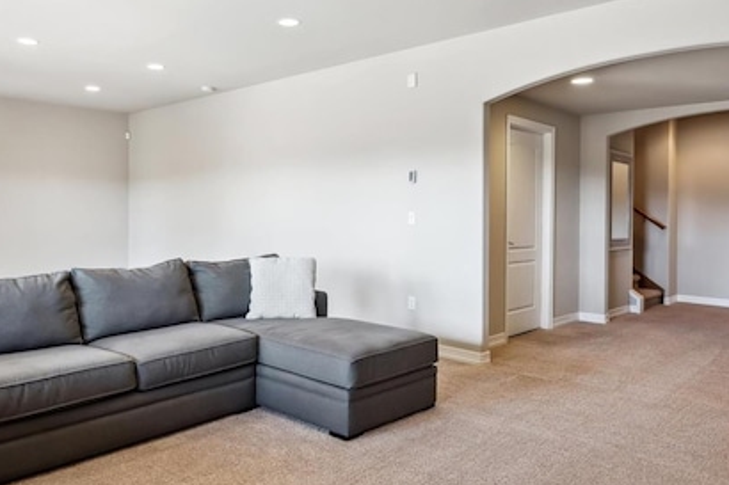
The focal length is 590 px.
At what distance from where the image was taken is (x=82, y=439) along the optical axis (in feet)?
9.11

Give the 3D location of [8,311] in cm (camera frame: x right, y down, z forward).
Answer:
(-192, 38, 298)

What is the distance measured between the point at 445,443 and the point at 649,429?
4.10 ft

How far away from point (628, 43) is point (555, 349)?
277cm

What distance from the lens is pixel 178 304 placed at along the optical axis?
3776mm

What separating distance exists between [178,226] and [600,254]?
5.11 m

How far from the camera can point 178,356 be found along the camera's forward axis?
3167 millimetres

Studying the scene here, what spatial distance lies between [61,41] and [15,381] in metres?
3.31

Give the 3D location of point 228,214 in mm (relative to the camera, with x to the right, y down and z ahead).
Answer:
(-1623, -341, 6810)

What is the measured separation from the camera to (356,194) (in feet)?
18.4

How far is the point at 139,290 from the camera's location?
11.8 ft

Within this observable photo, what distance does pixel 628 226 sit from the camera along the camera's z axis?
787 cm

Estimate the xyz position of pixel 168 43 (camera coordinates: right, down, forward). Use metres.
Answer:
(-1.69, -1.72, 4.79)

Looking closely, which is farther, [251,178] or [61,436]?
[251,178]

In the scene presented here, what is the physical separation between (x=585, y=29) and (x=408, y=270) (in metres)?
2.35

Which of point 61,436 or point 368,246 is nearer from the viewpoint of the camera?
point 61,436

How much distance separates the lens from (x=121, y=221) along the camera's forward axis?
8224 millimetres

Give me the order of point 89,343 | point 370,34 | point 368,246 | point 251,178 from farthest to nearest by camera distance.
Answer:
point 251,178
point 368,246
point 370,34
point 89,343

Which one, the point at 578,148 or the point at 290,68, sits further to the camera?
the point at 578,148

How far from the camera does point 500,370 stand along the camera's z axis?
4785 mm

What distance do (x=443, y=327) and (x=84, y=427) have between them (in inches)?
121

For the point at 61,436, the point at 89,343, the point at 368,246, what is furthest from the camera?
the point at 368,246

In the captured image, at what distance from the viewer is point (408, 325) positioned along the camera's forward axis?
17.4ft
